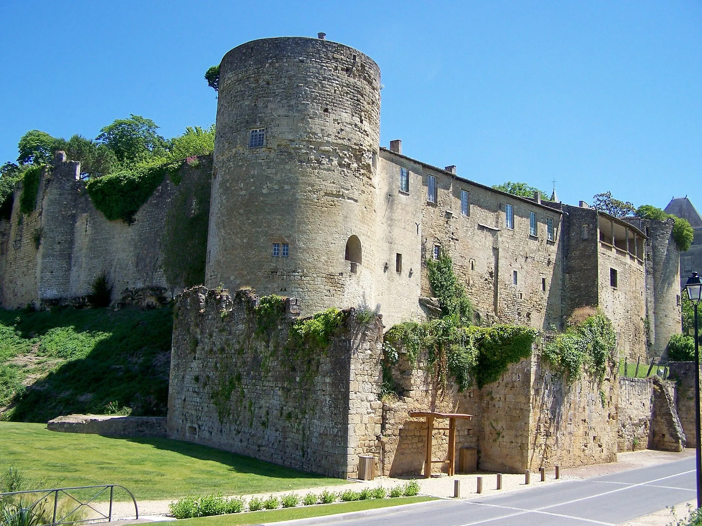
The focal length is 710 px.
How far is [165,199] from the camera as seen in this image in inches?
1443

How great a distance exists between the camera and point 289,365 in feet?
68.2

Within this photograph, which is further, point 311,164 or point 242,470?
point 311,164

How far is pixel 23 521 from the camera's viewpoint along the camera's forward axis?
11.7 metres

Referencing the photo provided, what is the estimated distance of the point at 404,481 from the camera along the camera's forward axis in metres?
19.5

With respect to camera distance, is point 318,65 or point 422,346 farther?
point 318,65

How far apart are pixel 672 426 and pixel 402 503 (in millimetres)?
23819

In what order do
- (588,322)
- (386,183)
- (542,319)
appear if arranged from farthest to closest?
(542,319) > (386,183) > (588,322)

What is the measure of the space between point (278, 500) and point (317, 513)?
151 cm

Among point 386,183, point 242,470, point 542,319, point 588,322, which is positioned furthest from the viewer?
point 542,319

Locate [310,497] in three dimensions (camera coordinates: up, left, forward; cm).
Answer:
(-512, 89, 1555)

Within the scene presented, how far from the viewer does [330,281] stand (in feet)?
87.9

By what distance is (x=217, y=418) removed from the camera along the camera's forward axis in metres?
23.1

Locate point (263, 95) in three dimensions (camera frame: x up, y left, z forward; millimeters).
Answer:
(6538, 3419, 27703)

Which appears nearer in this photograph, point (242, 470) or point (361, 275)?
point (242, 470)

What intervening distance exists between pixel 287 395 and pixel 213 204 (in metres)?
11.2

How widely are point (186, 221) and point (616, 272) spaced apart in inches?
1163

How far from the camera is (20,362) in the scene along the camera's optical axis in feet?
105

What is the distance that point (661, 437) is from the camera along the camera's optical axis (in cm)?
3500

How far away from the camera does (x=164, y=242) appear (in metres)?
35.9

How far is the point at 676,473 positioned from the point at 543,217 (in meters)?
23.1

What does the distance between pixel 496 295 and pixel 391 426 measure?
2259cm

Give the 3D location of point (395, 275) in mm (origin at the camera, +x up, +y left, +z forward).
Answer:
(-594, -2090, 33812)
